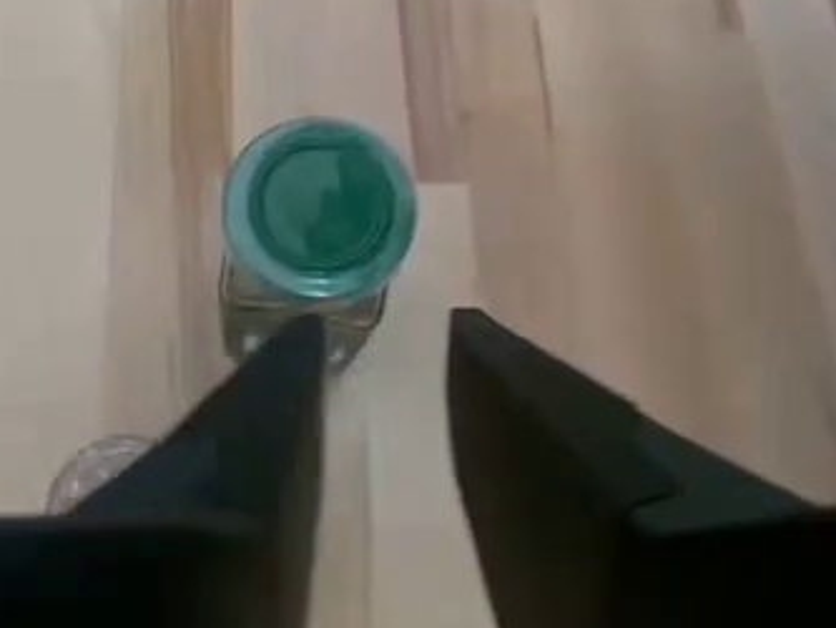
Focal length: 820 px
**Identify whether the green jar is left or right of the gripper in the image.**
left

**How far ahead, along the approach direction, is the green jar from the gripper fingers? Report lengths in mm. Roughly is fine. Number only.**
79

